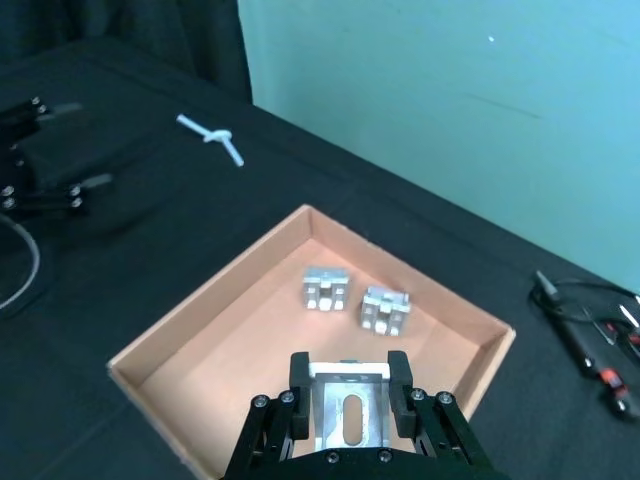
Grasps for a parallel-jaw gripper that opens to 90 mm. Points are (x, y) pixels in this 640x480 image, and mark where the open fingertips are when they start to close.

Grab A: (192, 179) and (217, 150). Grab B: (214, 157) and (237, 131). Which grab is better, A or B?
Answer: B

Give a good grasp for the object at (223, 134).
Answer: [[208, 154], [217, 125]]

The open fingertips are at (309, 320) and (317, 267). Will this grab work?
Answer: Yes

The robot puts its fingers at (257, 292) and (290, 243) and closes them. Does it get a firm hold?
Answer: No

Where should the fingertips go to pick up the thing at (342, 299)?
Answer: [[293, 325], [355, 266]]

